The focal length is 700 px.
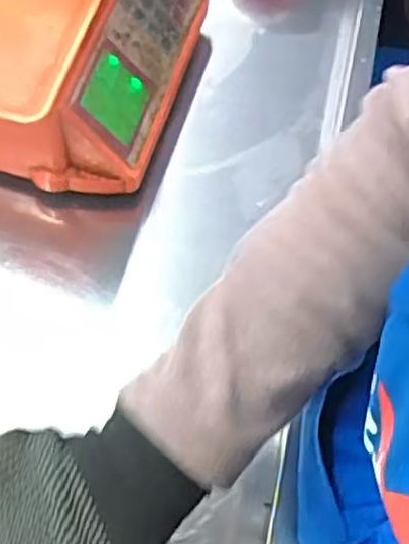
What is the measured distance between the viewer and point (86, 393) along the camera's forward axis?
52.4 centimetres

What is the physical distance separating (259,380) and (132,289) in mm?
239

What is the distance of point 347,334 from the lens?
33.0cm

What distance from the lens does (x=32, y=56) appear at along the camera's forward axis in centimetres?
44.0

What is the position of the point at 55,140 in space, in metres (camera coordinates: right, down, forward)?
(-0.106, -0.094, 0.487)

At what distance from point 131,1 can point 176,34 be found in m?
0.05

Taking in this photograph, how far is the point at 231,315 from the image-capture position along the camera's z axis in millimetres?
322

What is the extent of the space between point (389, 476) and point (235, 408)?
75mm

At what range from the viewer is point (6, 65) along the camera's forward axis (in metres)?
0.43

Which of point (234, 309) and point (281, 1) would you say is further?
point (281, 1)

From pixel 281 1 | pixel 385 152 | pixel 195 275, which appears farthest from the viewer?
pixel 281 1

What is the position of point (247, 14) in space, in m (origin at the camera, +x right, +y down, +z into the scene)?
(0.042, -0.260, 0.710)

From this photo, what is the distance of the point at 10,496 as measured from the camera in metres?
0.30

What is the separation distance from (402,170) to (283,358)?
0.10 meters

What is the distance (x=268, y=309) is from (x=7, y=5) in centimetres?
29.2

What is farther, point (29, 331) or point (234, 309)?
point (29, 331)

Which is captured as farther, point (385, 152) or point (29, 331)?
point (29, 331)

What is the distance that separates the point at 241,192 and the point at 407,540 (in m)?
0.35

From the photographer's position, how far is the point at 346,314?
0.33m

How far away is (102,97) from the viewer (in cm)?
49.5

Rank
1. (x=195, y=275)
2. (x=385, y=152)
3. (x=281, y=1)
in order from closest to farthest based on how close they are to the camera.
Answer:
(x=385, y=152)
(x=195, y=275)
(x=281, y=1)

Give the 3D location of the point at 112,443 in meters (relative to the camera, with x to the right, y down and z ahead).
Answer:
(-0.043, 0.080, 0.320)

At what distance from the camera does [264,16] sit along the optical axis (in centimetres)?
71.3
